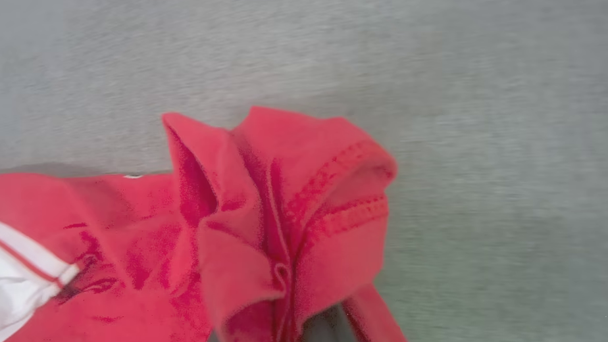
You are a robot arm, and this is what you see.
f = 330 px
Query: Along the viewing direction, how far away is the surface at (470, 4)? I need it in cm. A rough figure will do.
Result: 18
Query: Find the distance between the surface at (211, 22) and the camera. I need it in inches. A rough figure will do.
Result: 9
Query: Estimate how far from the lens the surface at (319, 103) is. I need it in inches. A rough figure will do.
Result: 7
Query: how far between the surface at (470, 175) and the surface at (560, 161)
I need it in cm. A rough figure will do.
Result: 4
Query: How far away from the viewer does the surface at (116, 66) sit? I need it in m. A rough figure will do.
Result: 0.24
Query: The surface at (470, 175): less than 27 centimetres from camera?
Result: Yes.
